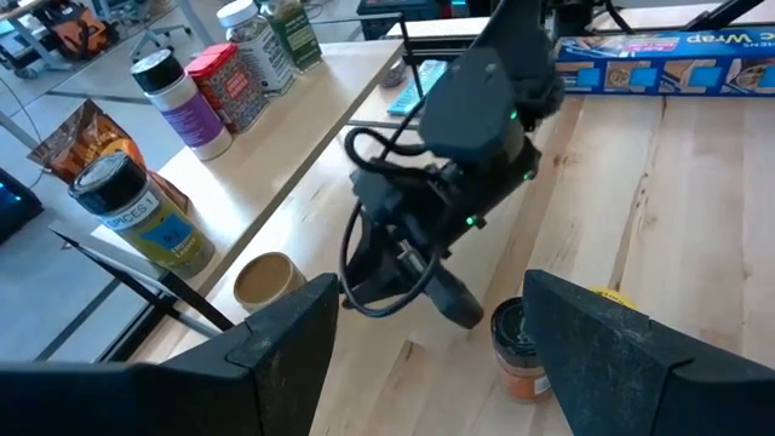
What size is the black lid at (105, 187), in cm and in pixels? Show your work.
Actual span ≈ 4.3 cm
Edge pixels: (85, 208), (132, 160)
Span in the image = √((132 - 85)² + (208 - 160)²) = 67 px
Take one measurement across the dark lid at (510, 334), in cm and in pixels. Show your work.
Actual span ≈ 4.4 cm
Edge pixels: (502, 303), (520, 367)
Span in the image = √((520 - 502)² + (367 - 303)²) = 66 px
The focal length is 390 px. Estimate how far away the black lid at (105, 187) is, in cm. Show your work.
Distance = focal length × actual span / span in the image = 390 × 4.3 / 67 = 25.0 cm
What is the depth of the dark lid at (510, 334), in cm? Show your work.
Distance = focal length × actual span / span in the image = 390 × 4.4 / 66 = 26.0 cm
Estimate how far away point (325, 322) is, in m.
0.094
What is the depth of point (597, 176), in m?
0.465
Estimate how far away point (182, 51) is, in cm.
363.8
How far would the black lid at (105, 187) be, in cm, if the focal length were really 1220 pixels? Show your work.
Distance = focal length × actual span / span in the image = 1220 × 4.3 / 67 = 78.3 cm
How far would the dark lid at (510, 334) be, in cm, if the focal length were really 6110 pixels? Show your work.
Distance = focal length × actual span / span in the image = 6110 × 4.4 / 66 = 407.3 cm
